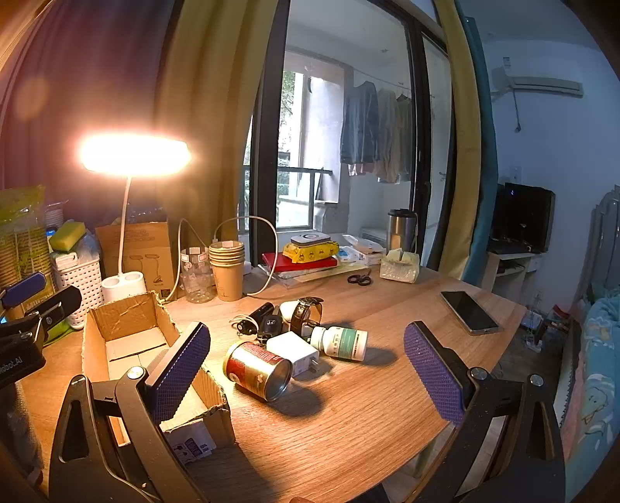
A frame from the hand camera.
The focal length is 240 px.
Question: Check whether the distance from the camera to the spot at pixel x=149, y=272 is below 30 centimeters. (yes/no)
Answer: no

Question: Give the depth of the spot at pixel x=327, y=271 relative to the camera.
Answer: Around 62.3 centimeters.

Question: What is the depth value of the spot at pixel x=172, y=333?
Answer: The depth is 26.9 centimeters.

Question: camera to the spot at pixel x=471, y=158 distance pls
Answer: It's 89.9 centimeters away.

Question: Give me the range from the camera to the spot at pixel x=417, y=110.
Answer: Looks like 98.0 centimeters.

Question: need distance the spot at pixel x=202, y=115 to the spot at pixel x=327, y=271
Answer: They're about 50.3 centimeters apart.

